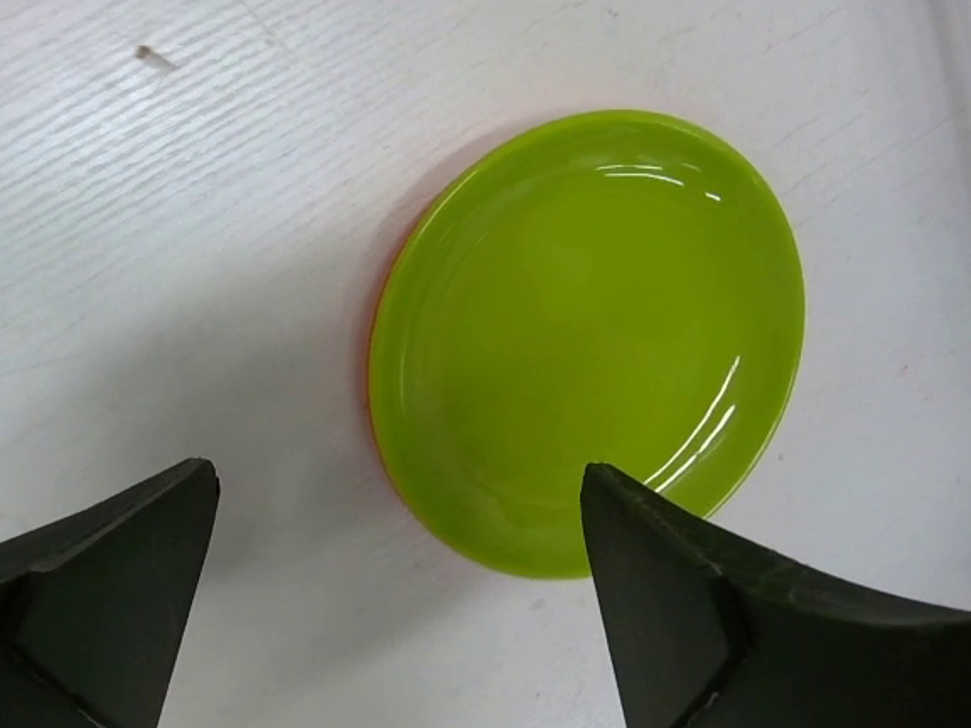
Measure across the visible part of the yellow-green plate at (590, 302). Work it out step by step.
True size ≈ 15.2 cm
Edge pixels: (376, 441), (791, 237)
Size in pixels = √((791 - 376)² + (441 - 237)²) = 462 px
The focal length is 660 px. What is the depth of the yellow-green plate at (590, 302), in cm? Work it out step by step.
Distance = focal length · true size / size in pixels = 660 · 15.2 / 462 = 21.7 cm
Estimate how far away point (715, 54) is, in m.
0.212
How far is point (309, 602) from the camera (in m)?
0.229
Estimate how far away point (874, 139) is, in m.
0.237
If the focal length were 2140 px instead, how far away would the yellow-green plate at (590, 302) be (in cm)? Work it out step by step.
Distance = focal length · true size / size in pixels = 2140 · 15.2 / 462 = 70.4 cm
